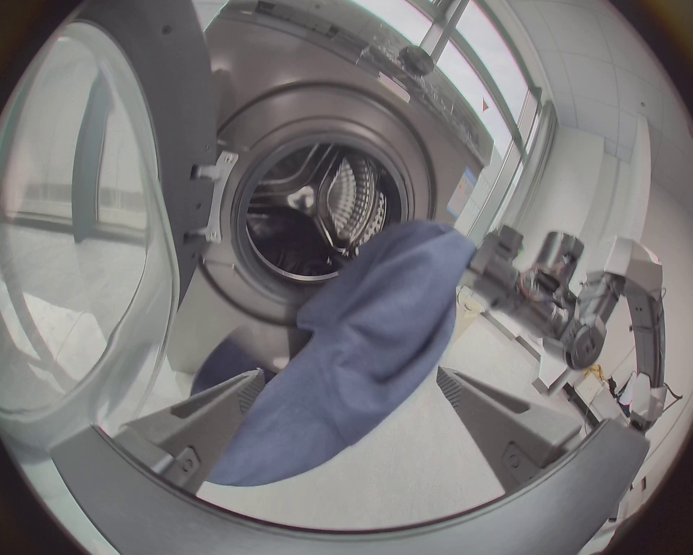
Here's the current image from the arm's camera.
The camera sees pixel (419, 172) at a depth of 0.31 meters.
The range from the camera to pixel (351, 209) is 0.62 meters.
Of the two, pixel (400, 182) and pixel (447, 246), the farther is pixel (400, 182).
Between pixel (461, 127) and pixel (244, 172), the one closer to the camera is pixel (244, 172).
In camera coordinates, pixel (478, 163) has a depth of 0.34 meters.
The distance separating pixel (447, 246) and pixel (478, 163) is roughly 0.36 meters.
